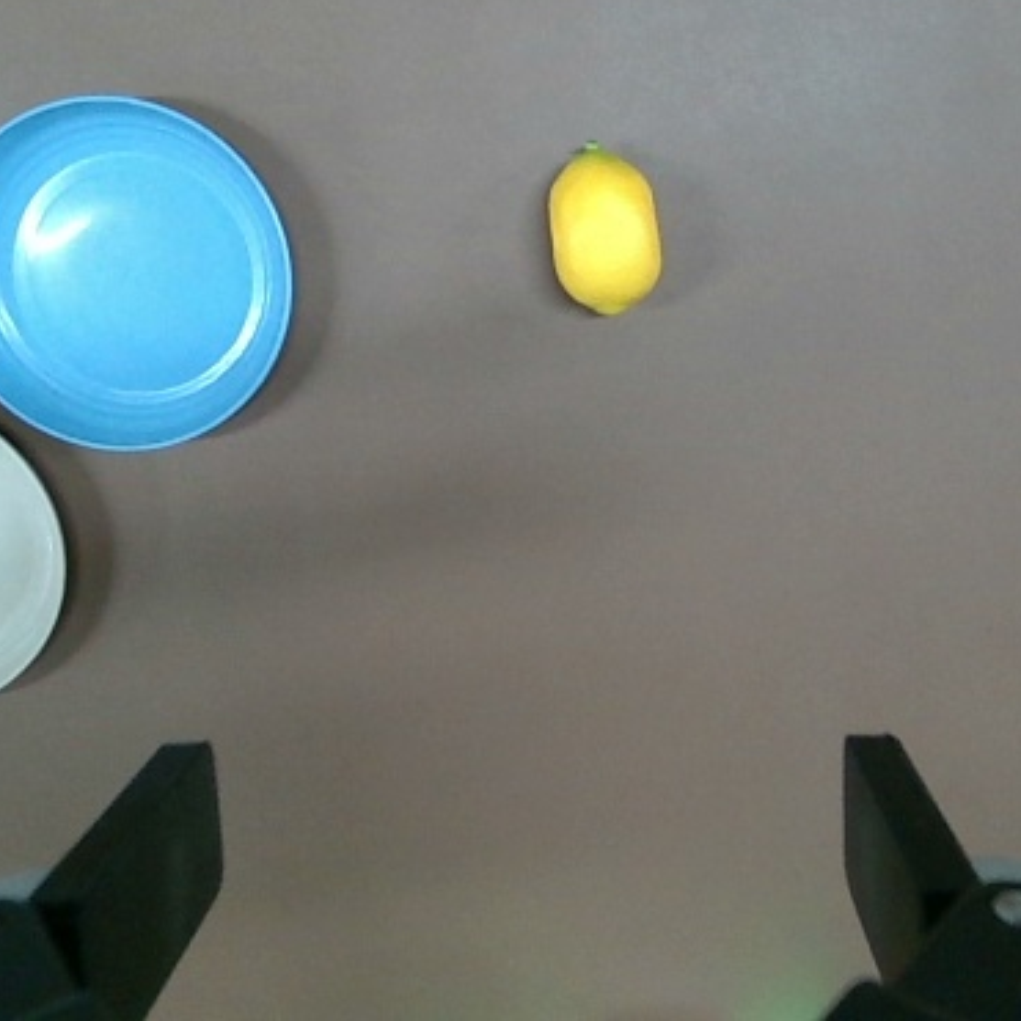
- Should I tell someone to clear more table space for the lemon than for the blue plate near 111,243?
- no
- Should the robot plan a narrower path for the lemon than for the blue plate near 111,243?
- yes
